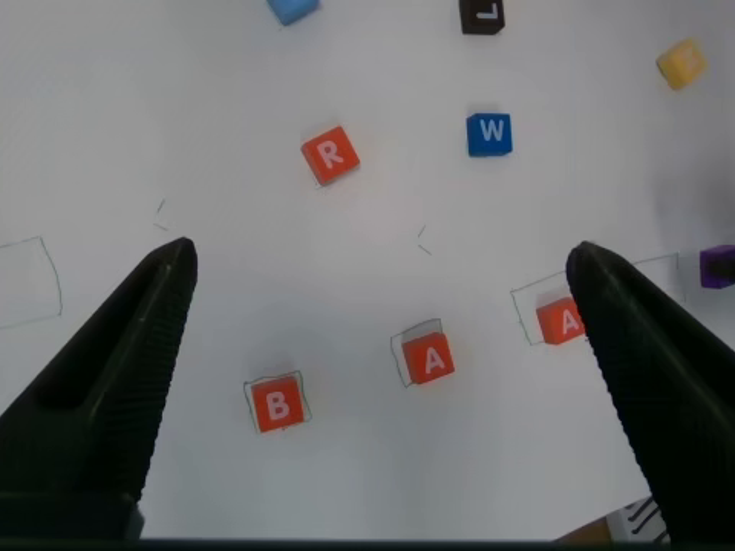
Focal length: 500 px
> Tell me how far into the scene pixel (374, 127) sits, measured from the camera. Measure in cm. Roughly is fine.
36 cm
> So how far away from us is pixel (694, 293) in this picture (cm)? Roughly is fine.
46 cm
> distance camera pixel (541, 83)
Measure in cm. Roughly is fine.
41 cm
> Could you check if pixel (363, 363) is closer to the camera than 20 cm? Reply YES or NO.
NO
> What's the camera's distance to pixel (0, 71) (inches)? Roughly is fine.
11 in
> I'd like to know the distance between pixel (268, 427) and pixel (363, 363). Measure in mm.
81 mm
